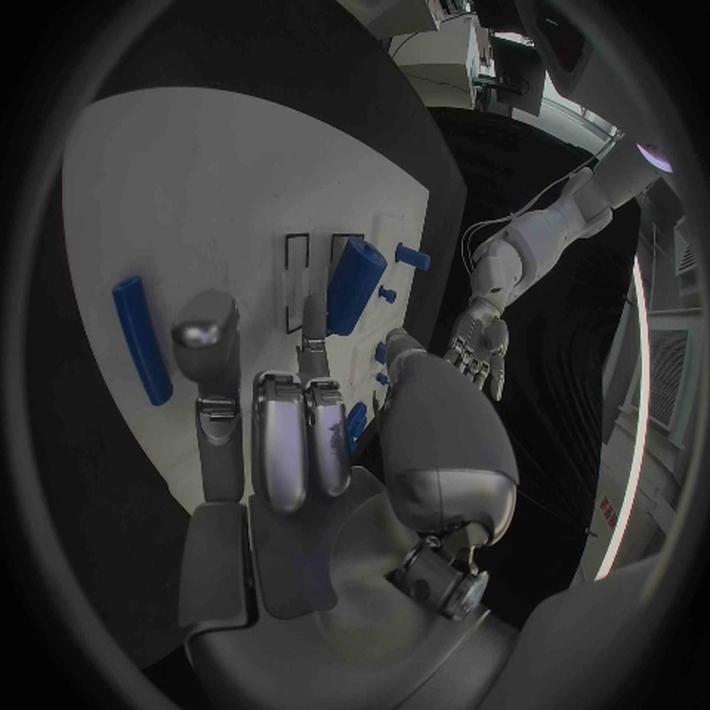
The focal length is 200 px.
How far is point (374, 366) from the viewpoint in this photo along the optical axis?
0.321 meters

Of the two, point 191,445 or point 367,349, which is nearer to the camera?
point 191,445

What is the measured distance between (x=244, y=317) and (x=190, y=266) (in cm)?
4.3

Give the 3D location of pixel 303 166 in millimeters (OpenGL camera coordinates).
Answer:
(-30, 99, -107)

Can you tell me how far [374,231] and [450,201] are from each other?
34.3cm

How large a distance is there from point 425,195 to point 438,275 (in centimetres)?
25.5

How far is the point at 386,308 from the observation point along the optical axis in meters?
0.278

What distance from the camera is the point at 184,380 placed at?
0.299ft

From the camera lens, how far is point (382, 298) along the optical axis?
0.834ft

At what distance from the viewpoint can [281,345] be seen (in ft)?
0.488

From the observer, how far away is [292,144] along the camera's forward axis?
9.4cm

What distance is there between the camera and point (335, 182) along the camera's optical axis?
132 millimetres

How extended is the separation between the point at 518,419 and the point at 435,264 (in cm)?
86.2

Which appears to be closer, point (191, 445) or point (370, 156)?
point (191, 445)

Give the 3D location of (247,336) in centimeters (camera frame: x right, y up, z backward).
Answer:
(-6.7, 0.9, -12.1)

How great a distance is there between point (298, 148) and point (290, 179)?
0.71 inches

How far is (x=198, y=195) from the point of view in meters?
0.068

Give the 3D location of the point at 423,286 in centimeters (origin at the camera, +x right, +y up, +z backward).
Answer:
(15.9, 11.6, -40.2)

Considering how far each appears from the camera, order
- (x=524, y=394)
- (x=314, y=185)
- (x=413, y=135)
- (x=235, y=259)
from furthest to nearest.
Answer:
(x=524, y=394) > (x=413, y=135) > (x=314, y=185) > (x=235, y=259)

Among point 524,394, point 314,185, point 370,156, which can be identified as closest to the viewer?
point 314,185

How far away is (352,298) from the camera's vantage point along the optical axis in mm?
143

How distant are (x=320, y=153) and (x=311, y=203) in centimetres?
3.1

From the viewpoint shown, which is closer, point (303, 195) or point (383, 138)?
point (303, 195)
